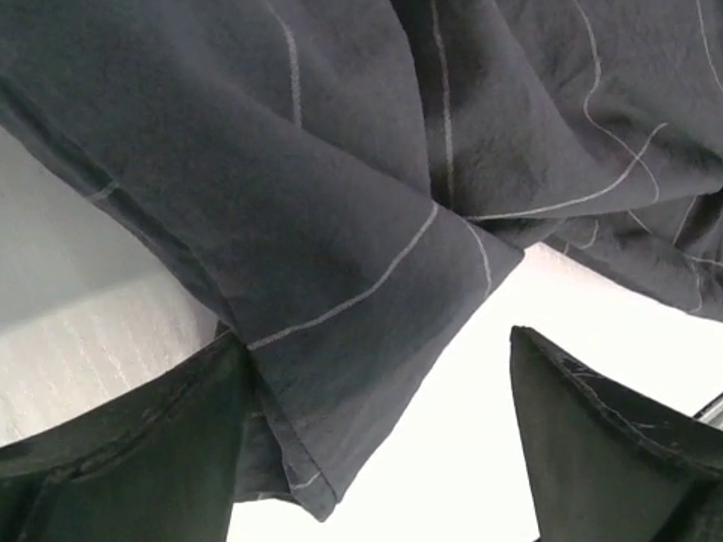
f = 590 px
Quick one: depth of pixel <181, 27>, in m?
Around 0.113 metres.
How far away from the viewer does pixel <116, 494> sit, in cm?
Pixel <116, 494> sits about 7.5 centimetres away.
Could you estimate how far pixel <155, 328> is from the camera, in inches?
The camera is 6.9 inches from pixel <155, 328>.
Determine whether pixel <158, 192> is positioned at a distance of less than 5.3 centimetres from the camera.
No
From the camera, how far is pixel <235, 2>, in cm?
That's 11.9 centimetres.
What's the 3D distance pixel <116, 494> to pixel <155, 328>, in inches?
They're about 4.1 inches apart.
